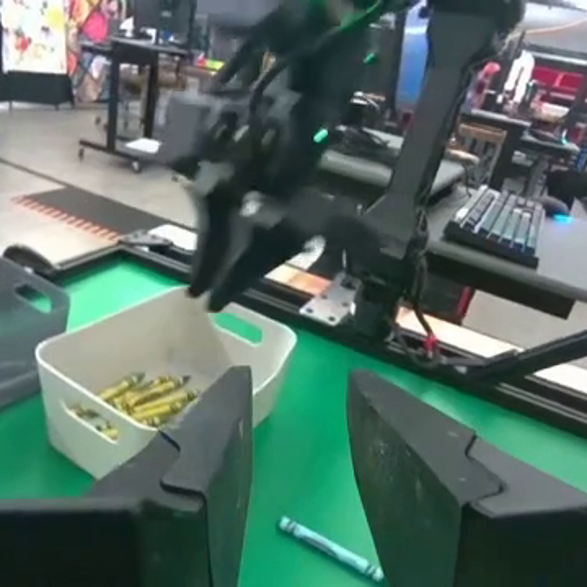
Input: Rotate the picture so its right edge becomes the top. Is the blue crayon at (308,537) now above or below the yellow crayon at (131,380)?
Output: above
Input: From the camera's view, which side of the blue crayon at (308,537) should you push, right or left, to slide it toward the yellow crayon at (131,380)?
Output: right
